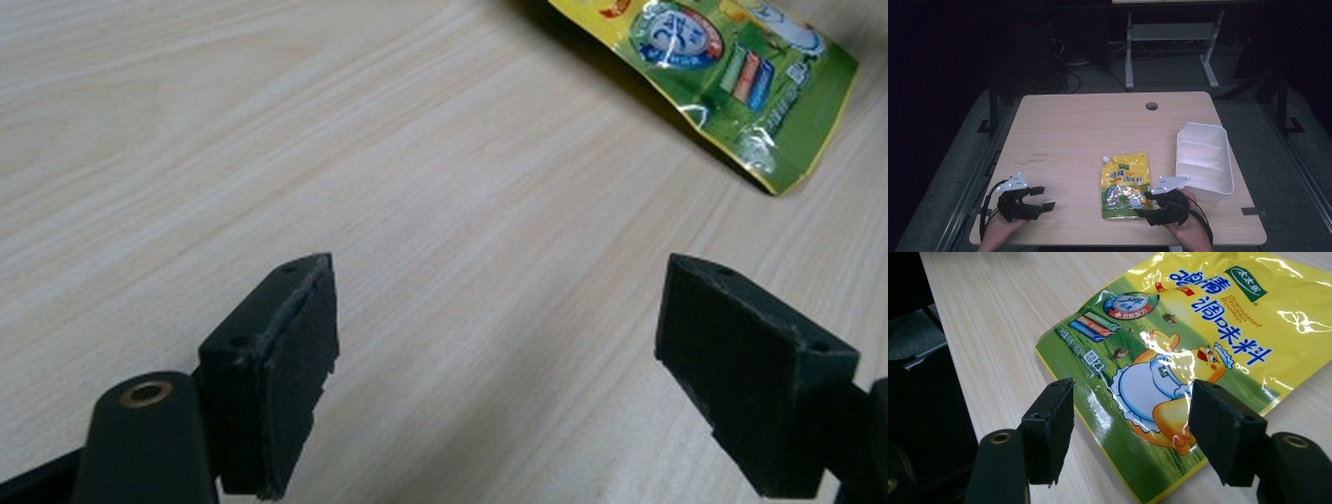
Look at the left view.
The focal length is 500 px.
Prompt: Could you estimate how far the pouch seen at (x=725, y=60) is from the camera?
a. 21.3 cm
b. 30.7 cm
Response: a

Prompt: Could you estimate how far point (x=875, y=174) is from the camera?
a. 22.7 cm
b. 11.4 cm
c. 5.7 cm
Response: a

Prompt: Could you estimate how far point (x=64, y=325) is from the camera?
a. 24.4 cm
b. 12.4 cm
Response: b

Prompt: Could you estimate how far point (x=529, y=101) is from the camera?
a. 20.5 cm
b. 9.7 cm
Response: a

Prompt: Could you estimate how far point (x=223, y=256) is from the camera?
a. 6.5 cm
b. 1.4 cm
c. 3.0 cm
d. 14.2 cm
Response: d

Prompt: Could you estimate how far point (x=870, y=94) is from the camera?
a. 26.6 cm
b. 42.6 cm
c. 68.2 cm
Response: a

